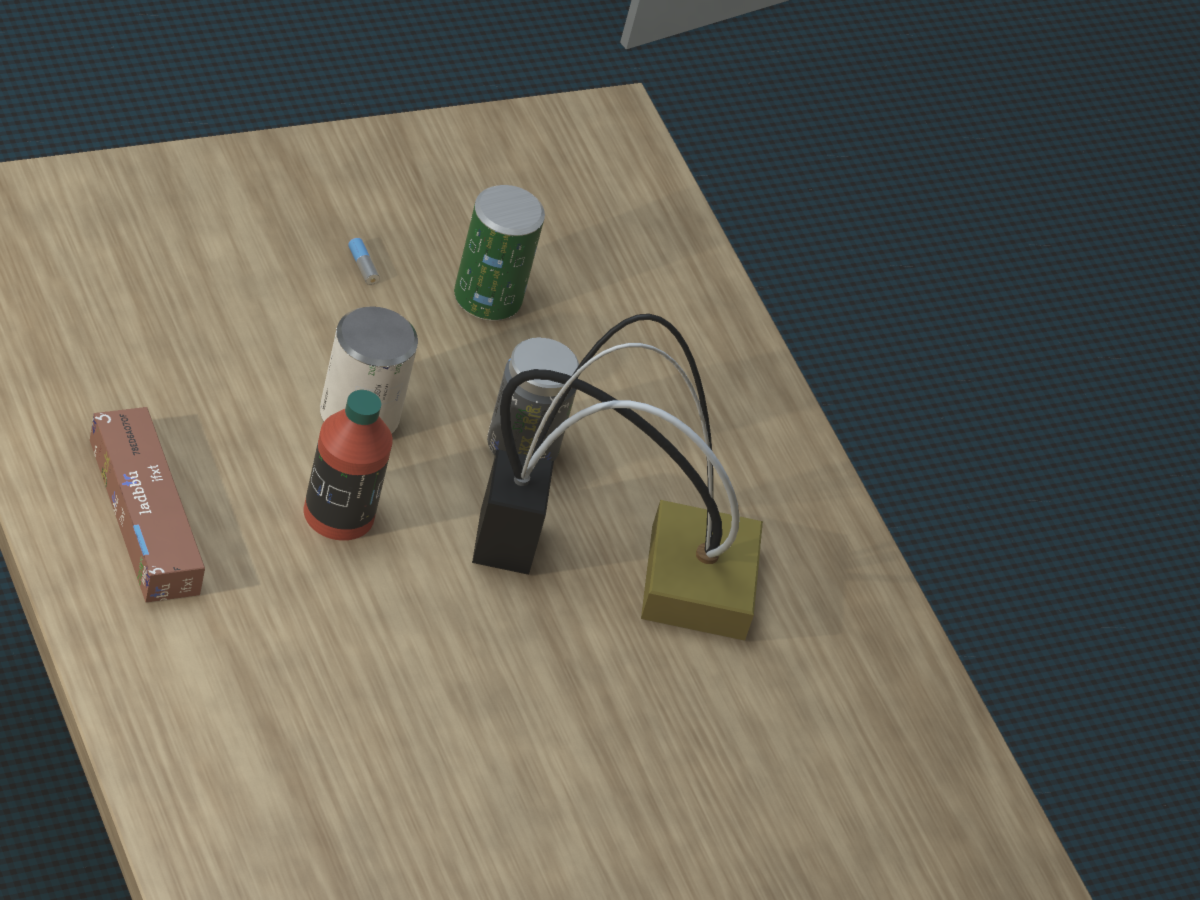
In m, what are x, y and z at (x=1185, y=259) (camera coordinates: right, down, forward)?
(0.741, -0.241, 5.032)

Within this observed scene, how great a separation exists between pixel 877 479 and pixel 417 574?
1.24 metres

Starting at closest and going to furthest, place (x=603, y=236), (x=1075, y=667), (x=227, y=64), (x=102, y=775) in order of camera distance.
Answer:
1. (x=102, y=775)
2. (x=603, y=236)
3. (x=1075, y=667)
4. (x=227, y=64)

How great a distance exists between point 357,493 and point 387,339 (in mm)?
155

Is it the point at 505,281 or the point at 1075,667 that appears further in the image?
the point at 1075,667

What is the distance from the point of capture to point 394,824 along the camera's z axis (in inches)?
131.18

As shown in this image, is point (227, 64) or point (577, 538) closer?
point (577, 538)

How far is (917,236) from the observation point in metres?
4.96

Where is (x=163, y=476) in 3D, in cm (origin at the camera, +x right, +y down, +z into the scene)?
(-38.3, 2.3, 349.3)

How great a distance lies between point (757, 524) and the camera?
359.4 centimetres

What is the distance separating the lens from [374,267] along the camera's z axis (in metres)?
3.76

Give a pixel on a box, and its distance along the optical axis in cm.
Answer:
[147,504], 346.7 cm

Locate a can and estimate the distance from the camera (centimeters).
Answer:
(499, 252), 368.8 centimeters

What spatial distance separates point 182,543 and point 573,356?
401mm

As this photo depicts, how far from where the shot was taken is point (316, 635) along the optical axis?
3454 mm

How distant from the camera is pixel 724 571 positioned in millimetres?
3547

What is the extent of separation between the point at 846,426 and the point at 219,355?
1.23 meters

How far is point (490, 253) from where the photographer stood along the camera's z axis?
3692mm

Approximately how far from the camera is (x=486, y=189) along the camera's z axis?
3.70 metres
